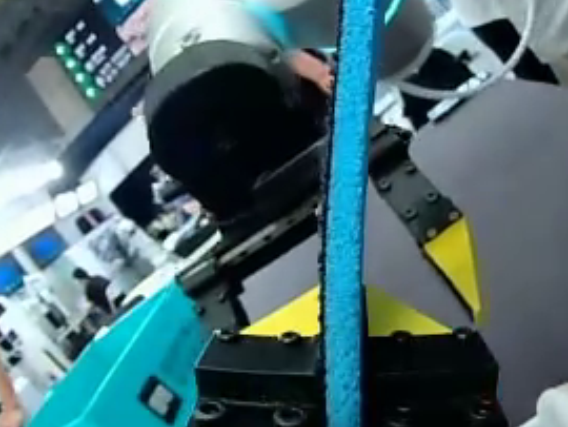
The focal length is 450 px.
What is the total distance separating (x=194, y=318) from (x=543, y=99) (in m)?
0.618

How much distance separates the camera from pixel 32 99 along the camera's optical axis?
233.98 inches

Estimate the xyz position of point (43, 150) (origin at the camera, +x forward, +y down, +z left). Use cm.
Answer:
(623.4, -78.2, 380.3)

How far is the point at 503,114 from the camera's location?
2.026 ft

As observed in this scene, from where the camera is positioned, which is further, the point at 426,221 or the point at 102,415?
the point at 102,415

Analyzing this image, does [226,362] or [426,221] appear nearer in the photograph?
[226,362]

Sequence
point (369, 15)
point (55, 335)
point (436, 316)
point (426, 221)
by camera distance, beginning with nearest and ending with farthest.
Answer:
1. point (369, 15)
2. point (426, 221)
3. point (436, 316)
4. point (55, 335)

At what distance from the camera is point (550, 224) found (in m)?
0.351

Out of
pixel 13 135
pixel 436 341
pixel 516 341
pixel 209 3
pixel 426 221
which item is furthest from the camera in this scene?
pixel 13 135

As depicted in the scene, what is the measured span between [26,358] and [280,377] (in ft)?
19.992

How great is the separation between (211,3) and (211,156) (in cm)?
17.5

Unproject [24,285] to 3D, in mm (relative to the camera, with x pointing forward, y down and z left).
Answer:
(5336, 1149, 3551)

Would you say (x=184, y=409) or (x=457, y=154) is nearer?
(x=184, y=409)

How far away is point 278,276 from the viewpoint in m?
0.836

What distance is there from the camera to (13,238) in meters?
5.685

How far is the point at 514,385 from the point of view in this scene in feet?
0.839

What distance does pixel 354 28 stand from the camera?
0.202 feet

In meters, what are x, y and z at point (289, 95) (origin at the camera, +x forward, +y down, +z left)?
(0.198, -0.053, -0.002)

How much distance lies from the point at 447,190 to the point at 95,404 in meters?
0.518

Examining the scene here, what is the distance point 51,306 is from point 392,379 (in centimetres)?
629.6

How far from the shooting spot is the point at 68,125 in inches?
248.23

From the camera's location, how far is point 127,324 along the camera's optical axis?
797 mm

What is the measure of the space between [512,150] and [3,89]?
23.605ft
